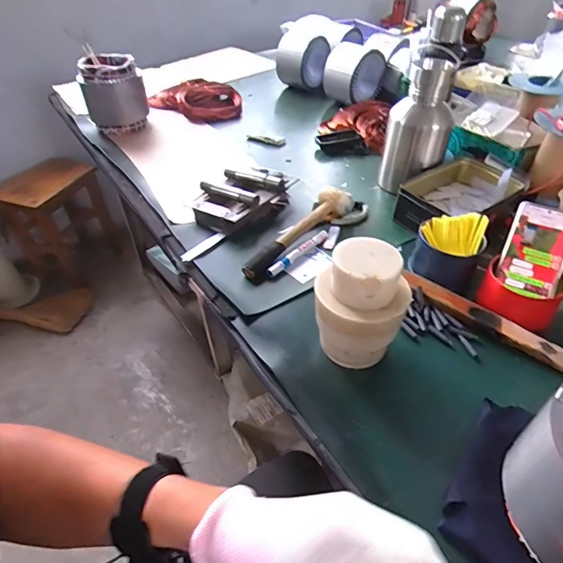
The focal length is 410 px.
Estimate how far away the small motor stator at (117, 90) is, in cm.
110.0
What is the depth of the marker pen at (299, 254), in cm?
69.9
